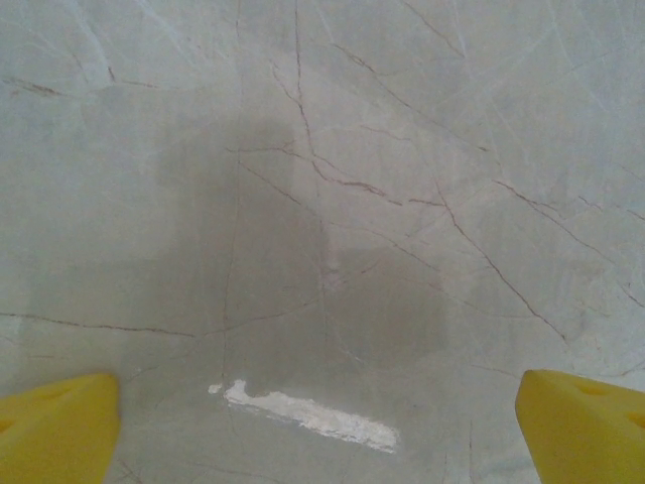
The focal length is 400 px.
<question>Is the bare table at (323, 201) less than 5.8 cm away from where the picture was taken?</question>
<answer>No</answer>
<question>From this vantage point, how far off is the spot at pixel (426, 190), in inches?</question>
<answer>~4 in</answer>
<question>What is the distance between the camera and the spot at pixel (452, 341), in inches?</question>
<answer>~4 in</answer>
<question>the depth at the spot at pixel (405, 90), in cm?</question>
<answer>~9 cm</answer>
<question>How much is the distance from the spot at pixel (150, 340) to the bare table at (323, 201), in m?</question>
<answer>~0.05 m</answer>
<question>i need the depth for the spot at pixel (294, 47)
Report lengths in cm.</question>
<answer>~9 cm</answer>
